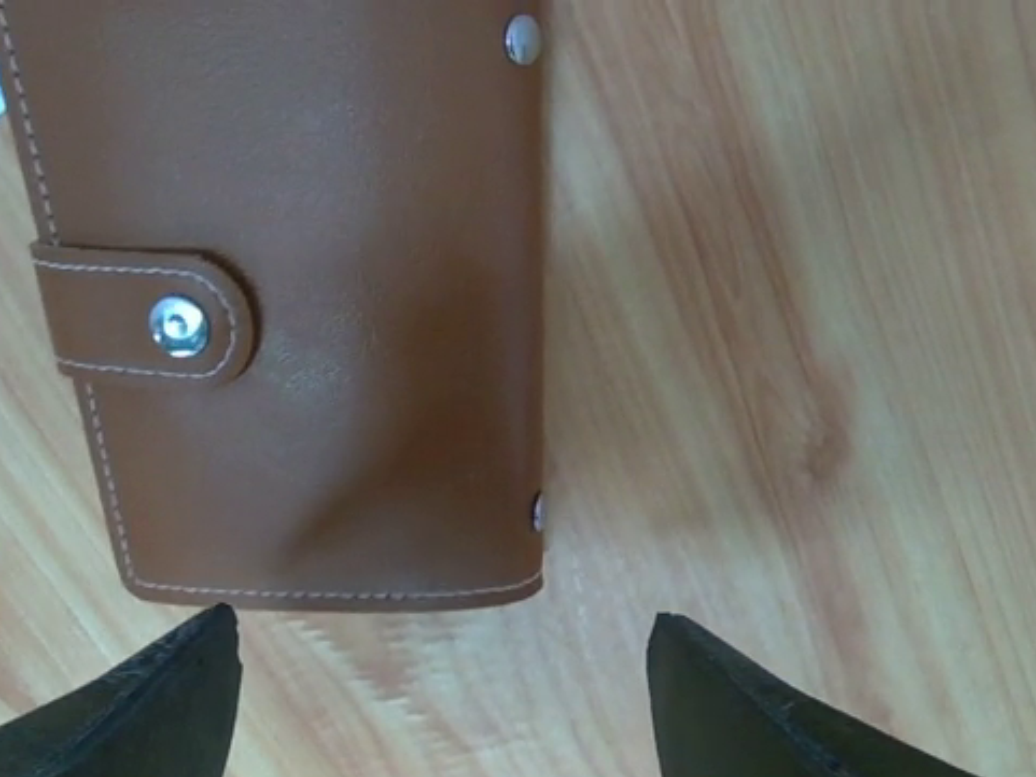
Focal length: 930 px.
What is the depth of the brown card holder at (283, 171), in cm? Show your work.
Real size ≈ 7.9 cm
Edge pixels: (46, 305), (541, 305)
Size in the image = 541 - 46 = 495 px
Depth = focal length * real size / size in the image = 930 * 7.9 / 495 = 14.8 cm
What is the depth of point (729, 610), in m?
0.17
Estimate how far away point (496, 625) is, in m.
0.18
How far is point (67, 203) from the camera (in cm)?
14.4
